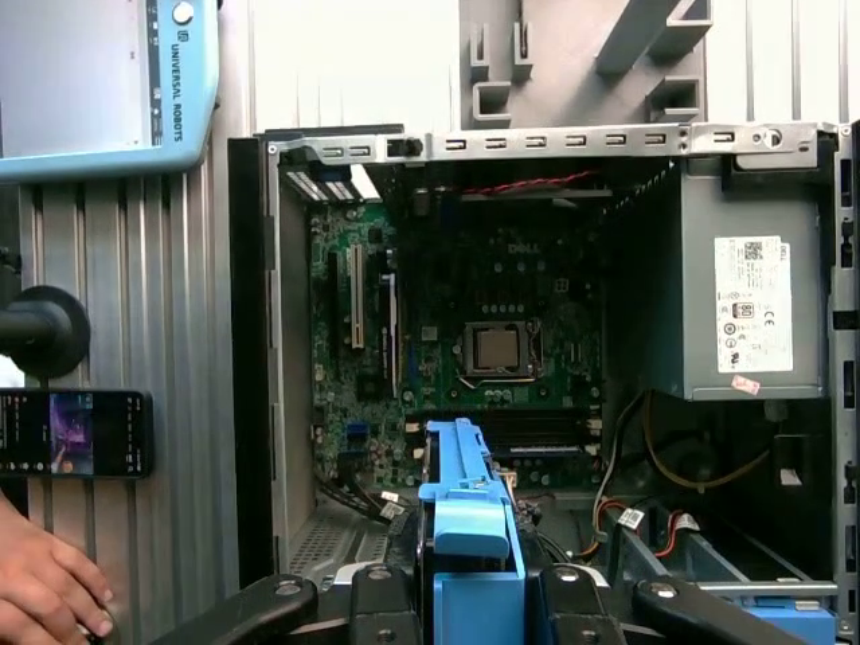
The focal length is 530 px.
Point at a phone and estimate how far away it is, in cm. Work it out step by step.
Location: (58, 433)
Edges: (76, 390), (76, 476)
Apparent span = 476 - 390 = 86 px
Physical span ≈ 7.7 cm
Distance = focal length · physical span / apparent span = 530 · 7.7 / 86 = 47.5 cm
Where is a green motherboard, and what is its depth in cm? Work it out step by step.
Location: (461, 312)
Edges: (312, 346), (599, 346)
Apparent span = 599 - 312 = 287 px
Physical span ≈ 24.2 cm
Distance = focal length · physical span / apparent span = 530 · 24.2 / 287 = 44.7 cm
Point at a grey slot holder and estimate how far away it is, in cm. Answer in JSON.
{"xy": [681, 34], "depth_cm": 42.1}
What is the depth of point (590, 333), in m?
0.445
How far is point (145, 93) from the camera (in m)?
0.439
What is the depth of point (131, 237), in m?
0.474
